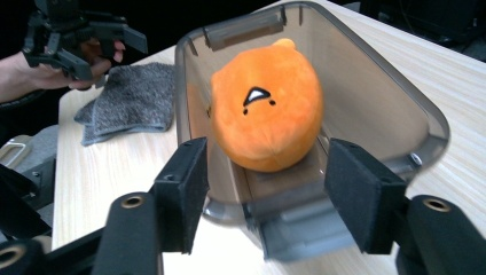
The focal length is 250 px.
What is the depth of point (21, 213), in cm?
48.1
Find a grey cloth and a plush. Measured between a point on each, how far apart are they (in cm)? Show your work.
Grey cloth: at (131, 109), depth: about 37.8 cm
Plush: at (267, 97), depth: about 22.4 cm
Gap in the image plane: about 19.2 cm
Depth gap = 37.8 - 22.4 = 15.4 cm
Distance = sqrt(gap in the image plane^2 + depth gap^2) = sqrt(19.2^2 + 15.4^2) = 24.6 cm
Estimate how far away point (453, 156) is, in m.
0.264
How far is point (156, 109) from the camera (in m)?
0.383
